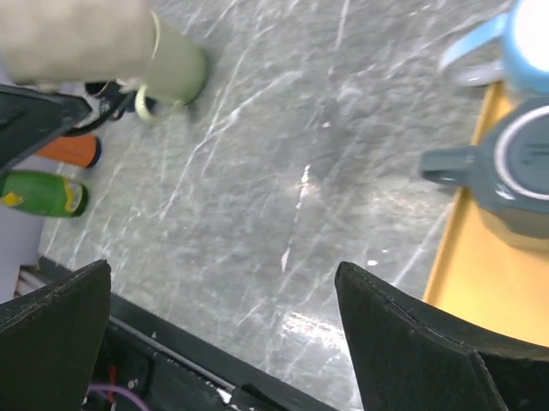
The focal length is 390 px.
The axial distance from the jaws to the yellow tray at (x=492, y=284) is 2.7 inches.
To grasp the yellow tray at (x=492, y=284), the jaws have to slide right.
